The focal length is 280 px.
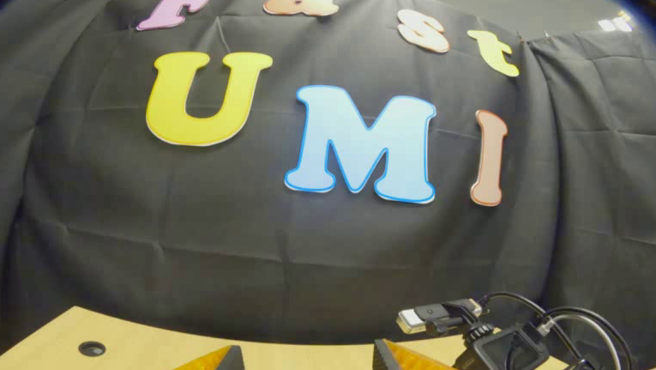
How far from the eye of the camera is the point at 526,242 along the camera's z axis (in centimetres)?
82.1

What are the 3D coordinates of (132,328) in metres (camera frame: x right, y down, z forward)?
(-0.451, 0.356, 0.426)

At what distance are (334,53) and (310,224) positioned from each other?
24.03 inches

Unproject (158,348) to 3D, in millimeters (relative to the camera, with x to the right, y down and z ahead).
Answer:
(-350, 368, 386)

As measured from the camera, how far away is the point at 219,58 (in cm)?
72.2

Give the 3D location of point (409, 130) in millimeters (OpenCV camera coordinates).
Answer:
(240, -189, 774)

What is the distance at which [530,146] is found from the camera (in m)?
0.87

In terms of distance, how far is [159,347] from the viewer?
0.39 metres

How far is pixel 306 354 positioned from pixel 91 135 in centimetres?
93.5

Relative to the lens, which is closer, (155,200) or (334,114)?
(155,200)

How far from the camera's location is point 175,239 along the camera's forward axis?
62.4cm

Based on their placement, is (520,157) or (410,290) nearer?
(410,290)

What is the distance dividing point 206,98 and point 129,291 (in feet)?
2.19

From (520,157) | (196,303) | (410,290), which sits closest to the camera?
(196,303)

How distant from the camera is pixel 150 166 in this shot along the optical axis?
2.084ft

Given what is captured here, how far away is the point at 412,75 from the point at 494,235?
0.66 m

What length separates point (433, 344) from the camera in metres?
0.59

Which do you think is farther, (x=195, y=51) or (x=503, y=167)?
(x=503, y=167)

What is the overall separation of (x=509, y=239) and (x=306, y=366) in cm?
81.3

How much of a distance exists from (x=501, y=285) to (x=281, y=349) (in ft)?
2.60

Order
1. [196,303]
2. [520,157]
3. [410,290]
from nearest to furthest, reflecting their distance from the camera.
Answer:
[196,303] < [410,290] < [520,157]

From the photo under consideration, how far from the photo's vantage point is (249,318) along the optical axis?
0.63 m

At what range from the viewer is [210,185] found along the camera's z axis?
66.5 centimetres
